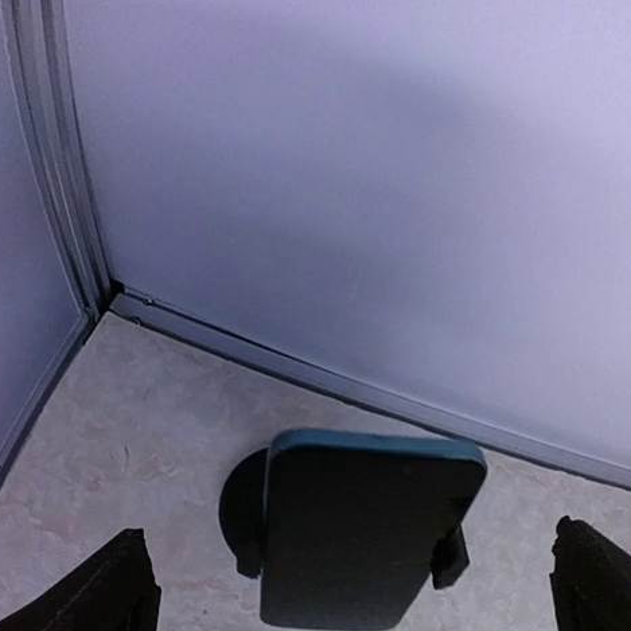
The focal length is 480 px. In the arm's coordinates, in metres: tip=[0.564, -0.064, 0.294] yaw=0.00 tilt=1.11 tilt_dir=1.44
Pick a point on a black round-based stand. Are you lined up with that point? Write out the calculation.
Black round-based stand: at (242, 495)
Where the gripper would land if lowered straight down: (292, 591)
Gap right in the image ≈ -0.021 m
Gap up in the image ≈ 0.085 m
Image right, in the arm's axes = (cos(yaw), sin(yaw)) = (cos(0.00), sin(0.00)) = (1.000, 0.000)
Image up, in the arm's axes = (-sin(yaw), cos(yaw)) = (0.000, 1.000)
Move = gap right · image right + gap up · image up = -0.021 · (1.000, 0.000) + 0.085 · (0.000, 1.000) = (-0.021, 0.085) m
Target = tip + move = (0.564, -0.064) + (-0.021, 0.085) = (0.543, 0.021) m
Length of the move = √((-0.021)² + 0.085²) = 0.088 m
Lined up (within 0.02 m)? 0.088 ≥ 0.02, so no
